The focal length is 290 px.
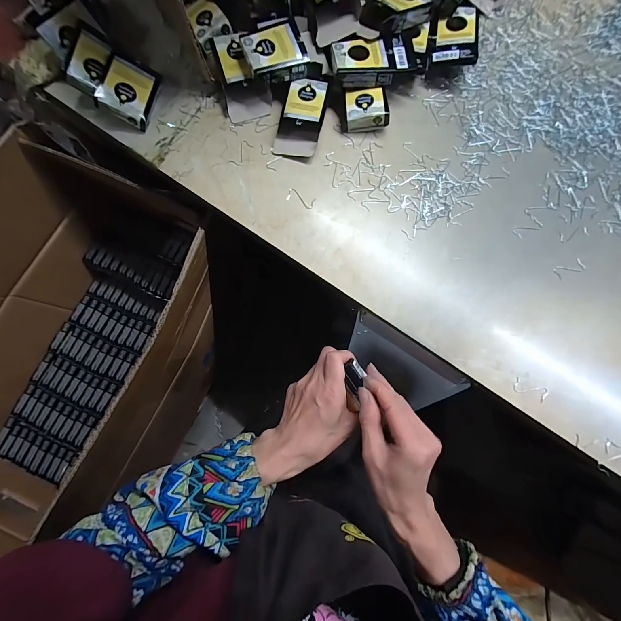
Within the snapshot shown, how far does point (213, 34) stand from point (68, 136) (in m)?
0.486

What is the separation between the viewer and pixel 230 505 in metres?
0.270

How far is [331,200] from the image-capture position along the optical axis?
1.188 feet

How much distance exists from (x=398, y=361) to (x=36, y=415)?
75.7 cm

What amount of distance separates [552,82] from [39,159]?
76.6cm

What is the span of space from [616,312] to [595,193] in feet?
0.487

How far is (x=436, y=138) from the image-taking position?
0.379 m

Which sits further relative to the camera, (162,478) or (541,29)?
(541,29)

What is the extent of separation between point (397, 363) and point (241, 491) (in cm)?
22.2

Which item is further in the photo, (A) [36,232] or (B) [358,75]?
(A) [36,232]

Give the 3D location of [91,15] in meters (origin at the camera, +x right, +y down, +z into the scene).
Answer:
(-0.271, -0.365, 0.364)

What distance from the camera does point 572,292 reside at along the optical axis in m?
0.343

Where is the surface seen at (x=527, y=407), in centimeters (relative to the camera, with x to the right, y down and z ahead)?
(23.4, 10.4, 31.8)

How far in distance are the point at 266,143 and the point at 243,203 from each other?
0.288 feet

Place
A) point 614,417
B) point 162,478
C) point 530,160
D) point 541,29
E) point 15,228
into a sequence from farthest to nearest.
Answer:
1. point 15,228
2. point 541,29
3. point 530,160
4. point 614,417
5. point 162,478

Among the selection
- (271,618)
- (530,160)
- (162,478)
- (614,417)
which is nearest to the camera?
(271,618)

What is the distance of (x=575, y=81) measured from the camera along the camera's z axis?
0.393m

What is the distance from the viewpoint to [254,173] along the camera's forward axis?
0.370 meters

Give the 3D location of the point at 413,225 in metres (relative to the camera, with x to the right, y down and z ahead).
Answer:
(0.125, -0.103, 0.357)

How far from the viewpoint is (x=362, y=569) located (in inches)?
8.57

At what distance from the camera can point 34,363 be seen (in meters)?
0.632

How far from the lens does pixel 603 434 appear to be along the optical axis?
313 millimetres

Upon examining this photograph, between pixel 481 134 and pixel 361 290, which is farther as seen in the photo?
pixel 481 134
